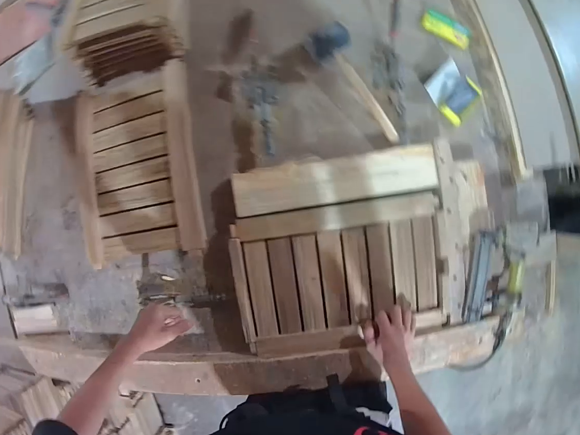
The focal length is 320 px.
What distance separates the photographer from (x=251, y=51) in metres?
0.658

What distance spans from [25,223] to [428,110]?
1158 mm

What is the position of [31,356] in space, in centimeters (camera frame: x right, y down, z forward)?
(-79.0, 42.6, 66.0)

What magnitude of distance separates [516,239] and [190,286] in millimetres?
731

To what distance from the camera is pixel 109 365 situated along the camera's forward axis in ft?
1.295

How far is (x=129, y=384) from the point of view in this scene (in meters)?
0.679

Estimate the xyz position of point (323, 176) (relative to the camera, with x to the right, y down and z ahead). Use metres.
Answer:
(0.068, -0.082, 0.638)

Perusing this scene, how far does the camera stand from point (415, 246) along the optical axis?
649 millimetres

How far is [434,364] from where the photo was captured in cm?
62.9

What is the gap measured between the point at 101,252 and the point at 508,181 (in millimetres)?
1004

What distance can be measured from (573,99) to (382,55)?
0.566m

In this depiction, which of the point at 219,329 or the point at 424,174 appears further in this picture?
the point at 219,329

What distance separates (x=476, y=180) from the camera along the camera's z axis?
0.620m

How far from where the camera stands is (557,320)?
136.2 centimetres

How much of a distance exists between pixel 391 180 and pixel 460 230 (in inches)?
7.62

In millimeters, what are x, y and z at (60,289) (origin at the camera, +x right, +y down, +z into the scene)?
(-667, 209, 733)

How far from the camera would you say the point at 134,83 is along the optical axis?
0.652m

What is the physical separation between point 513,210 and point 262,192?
61.2 centimetres

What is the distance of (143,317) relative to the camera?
49.4cm
